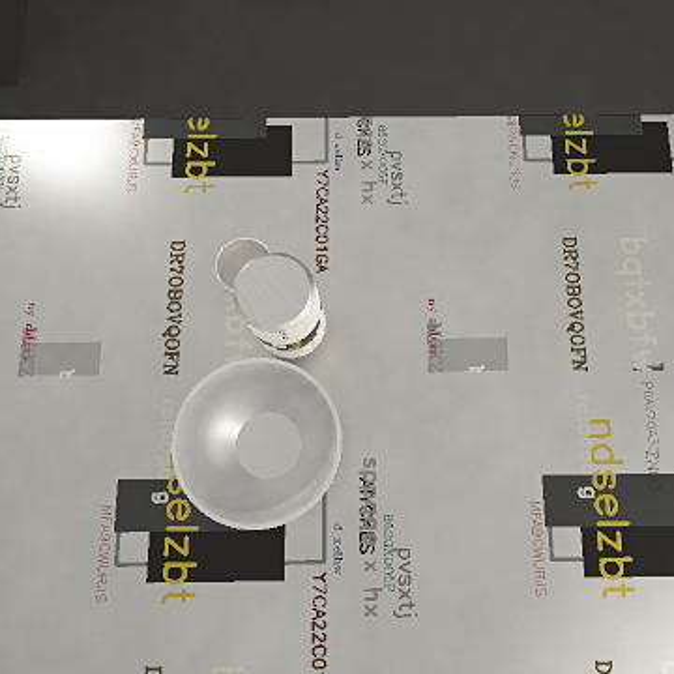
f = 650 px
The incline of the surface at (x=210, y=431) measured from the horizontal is 48°.
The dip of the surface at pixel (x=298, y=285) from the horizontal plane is 1°.
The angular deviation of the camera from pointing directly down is 13°.
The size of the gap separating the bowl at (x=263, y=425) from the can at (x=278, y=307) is 0.012 metres.
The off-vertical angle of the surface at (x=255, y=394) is 46°.
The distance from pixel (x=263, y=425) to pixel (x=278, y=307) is 0.147 metres.
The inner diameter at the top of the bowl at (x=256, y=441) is 0.135 metres.
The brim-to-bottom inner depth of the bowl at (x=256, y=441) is 0.062 metres.
